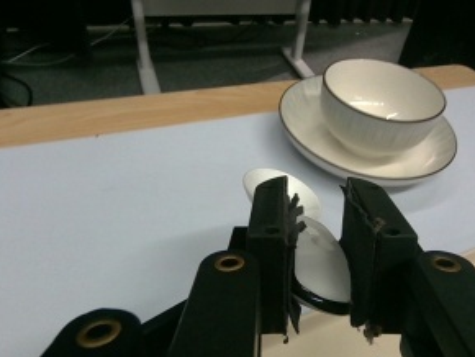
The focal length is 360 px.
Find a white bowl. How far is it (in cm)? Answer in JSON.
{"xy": [384, 103], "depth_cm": 37.3}
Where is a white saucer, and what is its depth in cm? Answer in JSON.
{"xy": [402, 169], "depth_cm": 34.1}
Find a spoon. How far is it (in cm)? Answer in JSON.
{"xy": [320, 287], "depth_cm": 9.2}
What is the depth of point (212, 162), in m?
0.332
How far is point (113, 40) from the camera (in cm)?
184.0
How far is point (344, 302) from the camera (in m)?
0.091
